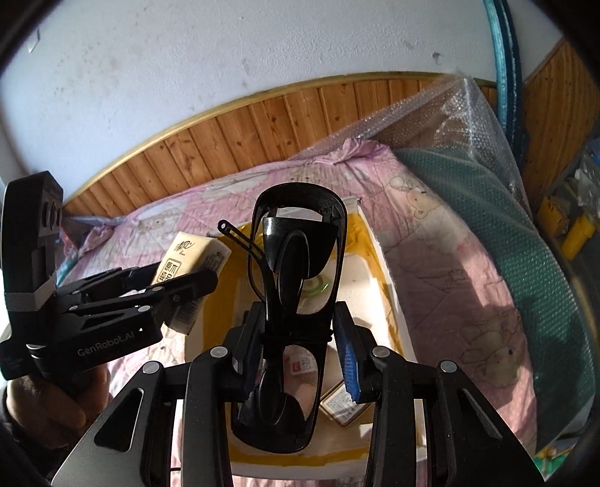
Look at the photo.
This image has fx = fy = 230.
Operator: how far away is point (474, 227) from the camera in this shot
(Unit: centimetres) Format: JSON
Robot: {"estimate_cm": 35.2}
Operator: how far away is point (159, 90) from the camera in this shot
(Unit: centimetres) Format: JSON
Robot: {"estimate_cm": 43.0}
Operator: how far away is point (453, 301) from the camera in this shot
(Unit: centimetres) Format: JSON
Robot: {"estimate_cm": 27.6}
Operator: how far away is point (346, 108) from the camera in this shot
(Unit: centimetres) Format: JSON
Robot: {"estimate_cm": 50.4}
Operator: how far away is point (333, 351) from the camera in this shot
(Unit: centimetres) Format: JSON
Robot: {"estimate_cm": 28.6}
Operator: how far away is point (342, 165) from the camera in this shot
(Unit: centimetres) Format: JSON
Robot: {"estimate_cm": 56.9}
